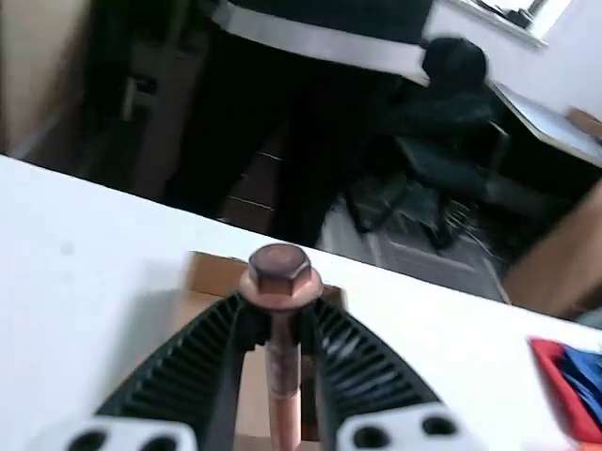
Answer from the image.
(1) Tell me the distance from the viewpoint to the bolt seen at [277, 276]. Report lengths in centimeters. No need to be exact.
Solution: About 11 centimeters
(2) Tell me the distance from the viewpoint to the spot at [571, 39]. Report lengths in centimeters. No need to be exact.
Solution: About 217 centimeters
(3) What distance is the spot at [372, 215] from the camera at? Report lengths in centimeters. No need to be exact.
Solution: About 221 centimeters
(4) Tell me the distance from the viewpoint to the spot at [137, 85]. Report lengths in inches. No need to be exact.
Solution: About 69 inches
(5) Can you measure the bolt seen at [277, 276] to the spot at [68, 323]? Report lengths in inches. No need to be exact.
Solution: About 12 inches
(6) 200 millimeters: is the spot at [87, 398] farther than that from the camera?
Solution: Yep
